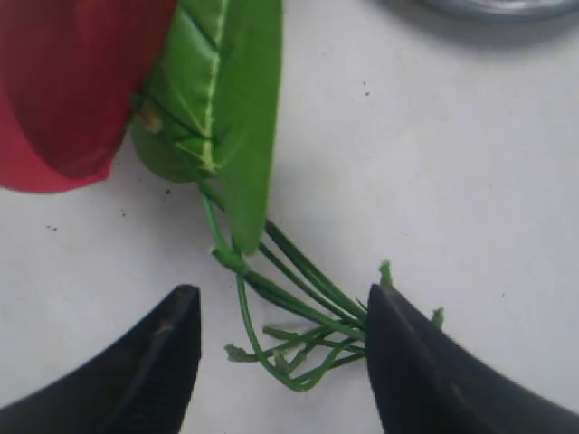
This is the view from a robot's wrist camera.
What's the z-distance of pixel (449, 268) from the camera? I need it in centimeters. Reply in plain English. Seen from the camera, pixel (449, 268) lies at a depth of 25.7 cm.
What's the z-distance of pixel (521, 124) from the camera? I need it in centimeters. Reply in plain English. Seen from the camera, pixel (521, 124) lies at a depth of 25.2 cm.
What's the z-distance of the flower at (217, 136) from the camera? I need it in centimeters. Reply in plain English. Seen from the camera, the flower at (217, 136) lies at a depth of 11.4 cm.
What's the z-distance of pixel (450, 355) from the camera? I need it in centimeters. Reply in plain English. Seen from the camera, pixel (450, 355) lies at a depth of 8.3 cm.
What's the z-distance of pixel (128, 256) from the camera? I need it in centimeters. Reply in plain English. Seen from the camera, pixel (128, 256) lies at a depth of 20.4 cm.
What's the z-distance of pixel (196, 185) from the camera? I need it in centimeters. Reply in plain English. Seen from the camera, pixel (196, 185) lies at a depth of 20.5 cm.
